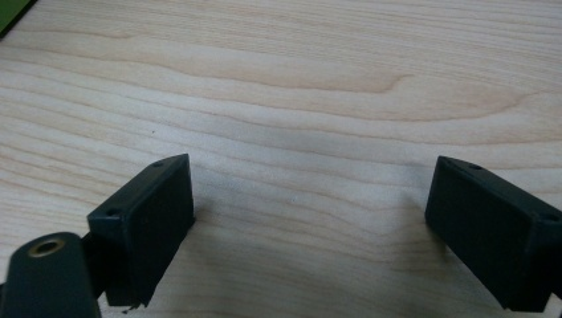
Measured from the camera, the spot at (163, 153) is 11.2 cm away.
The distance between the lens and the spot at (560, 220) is 5.7 cm.
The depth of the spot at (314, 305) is 8.7 cm.
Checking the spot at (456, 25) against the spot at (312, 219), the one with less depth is the spot at (312, 219).
